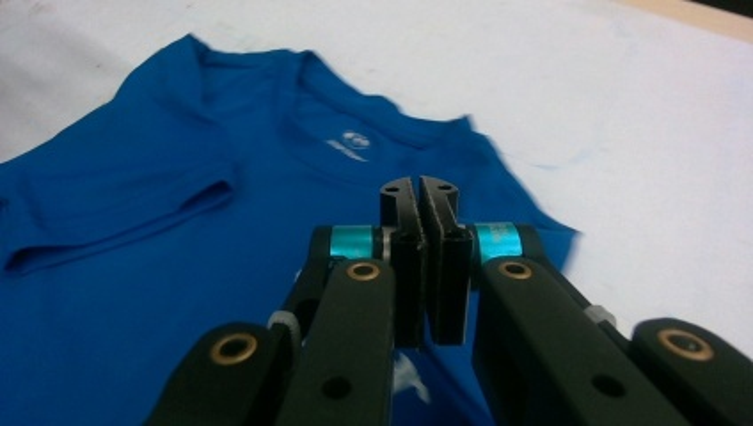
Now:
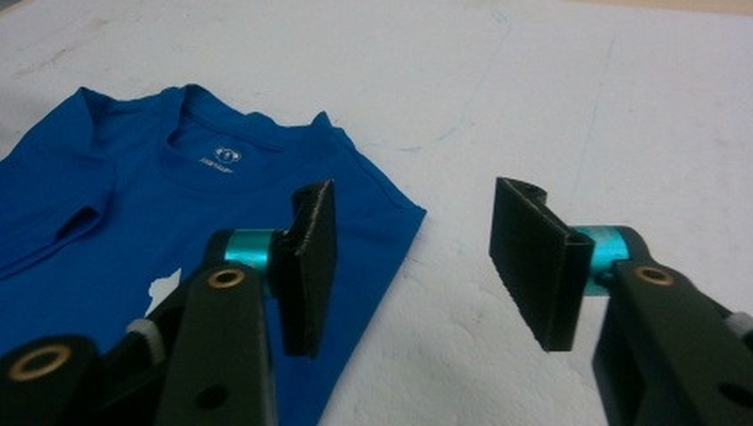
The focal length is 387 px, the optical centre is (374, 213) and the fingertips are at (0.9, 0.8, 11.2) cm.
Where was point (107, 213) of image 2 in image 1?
[237, 188]
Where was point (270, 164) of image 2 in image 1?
[408, 160]
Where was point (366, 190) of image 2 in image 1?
[515, 207]
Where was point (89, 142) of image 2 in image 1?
[200, 100]
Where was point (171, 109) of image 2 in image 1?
[286, 75]
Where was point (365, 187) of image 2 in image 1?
[514, 203]
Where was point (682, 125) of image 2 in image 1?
out of view
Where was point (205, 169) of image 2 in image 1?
[335, 153]
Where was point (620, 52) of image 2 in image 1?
[747, 95]
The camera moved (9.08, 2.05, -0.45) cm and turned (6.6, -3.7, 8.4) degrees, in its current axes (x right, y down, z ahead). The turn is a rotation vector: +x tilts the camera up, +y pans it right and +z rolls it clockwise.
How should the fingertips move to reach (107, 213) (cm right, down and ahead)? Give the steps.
Match in image 1: (237, 188)
Lens distortion: small
Corrected for the turn = (237, 188) rotated by (-6.6, 3.7, -8.4) degrees = (265, 251)
Disparity in x = 265 - 107 = 158 px
Pixels from centre = 265 - 374 = -109 px
Depth = (focal length * move right - pixels from centre * move ahead) / disparity = (387 * 9.08 - (-109) * (-0.45)) / 158 = (3513.96 - 49.05) / 158 = 3464.91 / 158 = 21.9 cm
Right of the camera: about -15.3 cm
Down from the camera: about 0.0 cm
From the fingertips = (right, down, depth) - fingertips = (-15.3, 0.0, 21.9) - (0.9, 0.8, 11.2) = (-16.2, -0.8, 10.7) cm
Would the fingertips close on that exact spot? no
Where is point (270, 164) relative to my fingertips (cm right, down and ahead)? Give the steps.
Match in image 1: (408, 160)
Lens distortion: small
Corrected for the turn = (408, 160) rotated by (-6.6, 3.7, -8.4) degrees = (428, 198)
Disparity in x = 428 - 270 = 158 px
Pixels from centre = 428 - 374 = 54 px
Depth = (focal length * move right - pixels from centre * move ahead) / disparity = (387 * 9.08 - 54 * (-0.45)) / 158 = (3513.96 - (-24.3)) / 158 = 3538.26 / 158 = 22.4 cm
Right of the camera = (x - centre x) * depth / focal length = (270 - 374) * 22.4 / 387 = -6.0 cm
Down from the camera = (y - centre y) * depth / focal length = (164 - 213) * 22.4 / 387 = -2.8 cm
From the fingertips = (right, down, depth) - fingertips = (-6.0, -2.8, 22.4) - (0.9, 0.8, 11.2) = (-6.9, -3.6, 11.2) cm
Would the fingertips close on that exact spot? no
